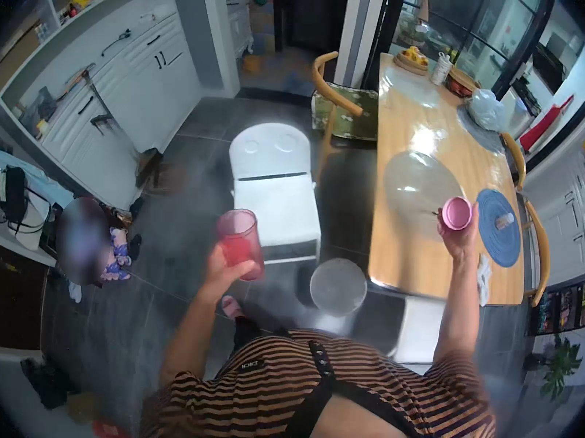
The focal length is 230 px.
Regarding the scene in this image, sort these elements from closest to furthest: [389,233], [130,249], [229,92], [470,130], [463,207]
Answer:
[463,207] < [389,233] < [470,130] < [130,249] < [229,92]

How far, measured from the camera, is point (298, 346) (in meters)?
0.301

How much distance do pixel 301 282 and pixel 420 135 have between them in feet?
3.055

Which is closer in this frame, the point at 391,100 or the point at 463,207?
the point at 463,207

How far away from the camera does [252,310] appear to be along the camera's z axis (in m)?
1.163

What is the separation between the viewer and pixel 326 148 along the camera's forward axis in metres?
1.091

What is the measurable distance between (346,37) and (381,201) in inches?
44.20

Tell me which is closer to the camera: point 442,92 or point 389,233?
point 389,233

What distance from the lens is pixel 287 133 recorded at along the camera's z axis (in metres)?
0.751

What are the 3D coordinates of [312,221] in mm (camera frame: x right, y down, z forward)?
(73, 10, 838)

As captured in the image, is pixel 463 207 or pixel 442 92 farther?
pixel 442 92

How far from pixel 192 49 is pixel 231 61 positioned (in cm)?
33.8

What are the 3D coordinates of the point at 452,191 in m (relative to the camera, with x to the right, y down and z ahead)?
(0.605, -0.103, 0.695)

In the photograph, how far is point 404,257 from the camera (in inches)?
23.87

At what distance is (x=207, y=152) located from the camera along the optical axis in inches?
60.42

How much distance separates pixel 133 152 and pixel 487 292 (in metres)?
1.824

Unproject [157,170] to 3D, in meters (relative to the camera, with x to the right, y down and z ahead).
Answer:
(-0.970, -0.350, 1.386)

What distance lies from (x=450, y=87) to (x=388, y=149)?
748mm

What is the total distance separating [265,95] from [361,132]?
103.1 cm

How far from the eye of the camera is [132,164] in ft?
3.623

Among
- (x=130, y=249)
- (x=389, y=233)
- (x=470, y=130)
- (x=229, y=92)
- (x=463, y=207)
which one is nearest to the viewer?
(x=463, y=207)

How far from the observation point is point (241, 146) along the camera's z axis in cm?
74.3

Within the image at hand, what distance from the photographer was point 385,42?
1.004 metres
